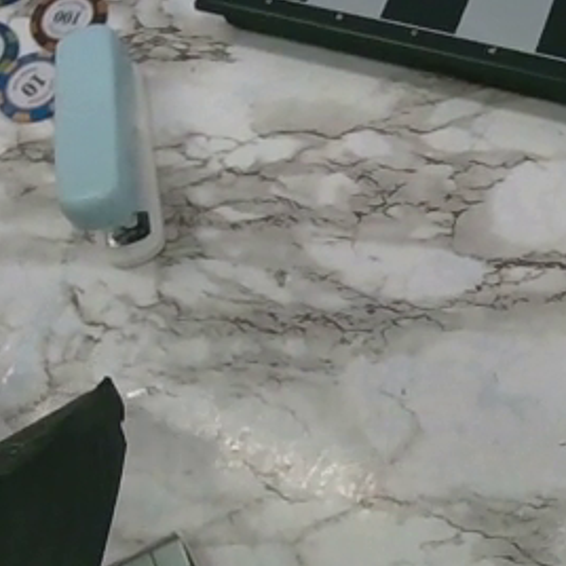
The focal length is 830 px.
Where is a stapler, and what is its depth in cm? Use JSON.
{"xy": [104, 153], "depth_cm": 32.6}
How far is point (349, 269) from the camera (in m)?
0.348
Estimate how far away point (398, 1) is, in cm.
37.0
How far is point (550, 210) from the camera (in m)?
0.347
